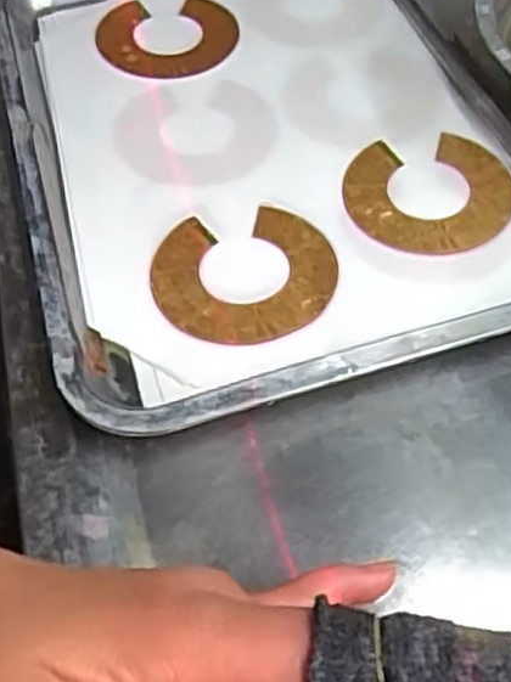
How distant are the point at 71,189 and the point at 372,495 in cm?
22.7

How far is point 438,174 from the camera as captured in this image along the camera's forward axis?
0.417 m

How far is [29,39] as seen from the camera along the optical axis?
502mm

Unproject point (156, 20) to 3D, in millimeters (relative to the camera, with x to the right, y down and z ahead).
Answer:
(-62, -201, 508)

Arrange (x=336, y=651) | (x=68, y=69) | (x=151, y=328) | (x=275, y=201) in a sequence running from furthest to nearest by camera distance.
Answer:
(x=68, y=69), (x=275, y=201), (x=151, y=328), (x=336, y=651)

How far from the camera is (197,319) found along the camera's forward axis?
0.368 metres

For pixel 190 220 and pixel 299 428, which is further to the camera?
pixel 190 220

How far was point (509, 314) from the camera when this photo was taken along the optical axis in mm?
353

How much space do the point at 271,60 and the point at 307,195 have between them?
0.119 m

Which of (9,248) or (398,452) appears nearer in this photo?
(398,452)

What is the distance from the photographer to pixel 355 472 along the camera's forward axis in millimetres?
335

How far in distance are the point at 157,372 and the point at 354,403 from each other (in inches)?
3.32

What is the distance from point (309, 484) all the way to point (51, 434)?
10.5cm

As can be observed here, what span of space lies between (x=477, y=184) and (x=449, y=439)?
14.1 centimetres

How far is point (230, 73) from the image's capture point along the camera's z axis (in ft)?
1.563

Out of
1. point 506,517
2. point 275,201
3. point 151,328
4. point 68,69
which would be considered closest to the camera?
point 506,517

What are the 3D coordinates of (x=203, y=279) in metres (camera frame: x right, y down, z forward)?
(-0.023, -0.029, 0.381)

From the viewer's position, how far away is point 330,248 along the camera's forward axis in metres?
0.393

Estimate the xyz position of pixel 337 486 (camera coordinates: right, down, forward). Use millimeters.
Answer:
(33, 57, 332)

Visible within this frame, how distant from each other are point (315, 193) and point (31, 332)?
0.494ft

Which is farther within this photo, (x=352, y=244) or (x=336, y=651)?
(x=352, y=244)

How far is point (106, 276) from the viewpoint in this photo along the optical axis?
1.264ft

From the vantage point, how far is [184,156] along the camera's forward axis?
439mm
